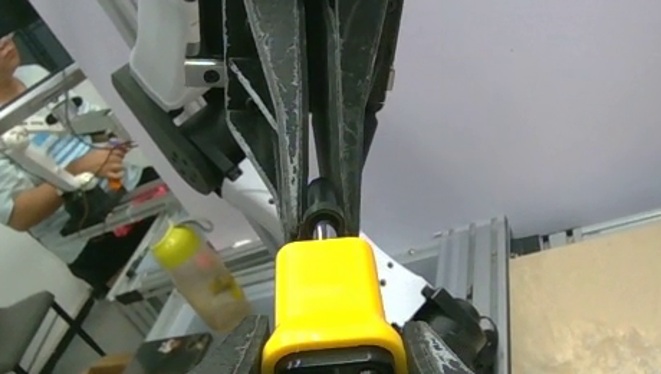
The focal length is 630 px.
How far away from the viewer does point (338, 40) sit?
0.185 metres

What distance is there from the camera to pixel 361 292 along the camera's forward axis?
128mm

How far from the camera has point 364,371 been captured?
112 mm

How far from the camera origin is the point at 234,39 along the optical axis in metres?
0.216

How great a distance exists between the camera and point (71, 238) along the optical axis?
1.703 m

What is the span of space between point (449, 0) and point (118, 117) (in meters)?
0.636

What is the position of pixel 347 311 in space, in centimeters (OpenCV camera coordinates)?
(0.3, 2.5, 12.2)

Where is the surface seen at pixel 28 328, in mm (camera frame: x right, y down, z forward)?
(-1088, 511, 2240)

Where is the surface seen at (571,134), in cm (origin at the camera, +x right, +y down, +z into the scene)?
(28.1, -6.1, 72.3)

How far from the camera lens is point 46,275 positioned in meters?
2.842

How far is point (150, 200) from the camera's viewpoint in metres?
1.572

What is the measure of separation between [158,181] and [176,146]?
3.759 feet

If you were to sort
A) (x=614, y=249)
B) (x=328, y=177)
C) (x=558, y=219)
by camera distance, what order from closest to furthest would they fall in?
(x=328, y=177), (x=614, y=249), (x=558, y=219)

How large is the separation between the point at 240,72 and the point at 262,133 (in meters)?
0.021

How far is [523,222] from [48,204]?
50.86 inches

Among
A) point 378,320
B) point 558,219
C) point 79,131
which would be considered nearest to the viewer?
point 378,320

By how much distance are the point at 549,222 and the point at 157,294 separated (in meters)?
0.787

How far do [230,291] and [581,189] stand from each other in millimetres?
499

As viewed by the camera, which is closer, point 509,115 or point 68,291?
point 509,115

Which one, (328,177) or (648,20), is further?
(648,20)

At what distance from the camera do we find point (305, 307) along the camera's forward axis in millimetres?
124

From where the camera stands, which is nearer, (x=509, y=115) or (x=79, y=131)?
(x=509, y=115)

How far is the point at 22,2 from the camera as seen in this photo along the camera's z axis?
42.26 inches
